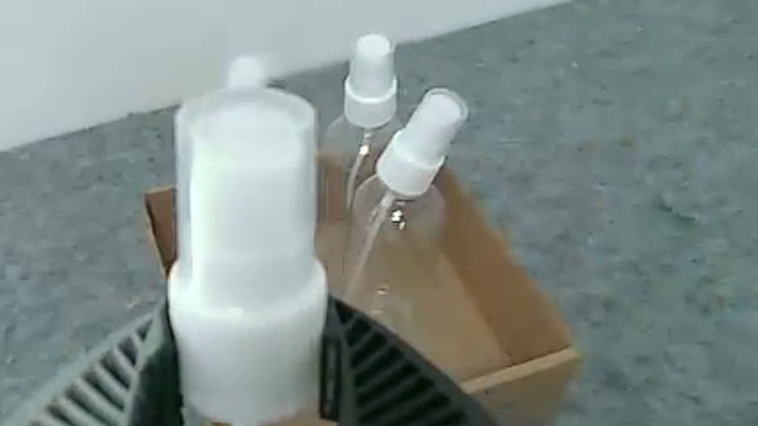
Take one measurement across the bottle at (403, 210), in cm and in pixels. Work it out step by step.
True span ≈ 4.0 cm
Endpoints: (354, 202), (443, 218)
Span in pixels = sqrt((443 - 354)^2 + (218 - 202)^2) = 90 px
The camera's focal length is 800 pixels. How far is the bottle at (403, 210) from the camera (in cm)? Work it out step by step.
Distance from the camera = focal length * true span / span in pixels = 800 * 4.0 / 90 = 35.6 cm
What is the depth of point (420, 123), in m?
0.31
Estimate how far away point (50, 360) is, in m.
0.40
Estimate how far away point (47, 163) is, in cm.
50.3
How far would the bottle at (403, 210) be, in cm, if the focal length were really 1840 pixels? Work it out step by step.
Distance from the camera = focal length * true span / span in pixels = 1840 * 4.0 / 90 = 81.8 cm
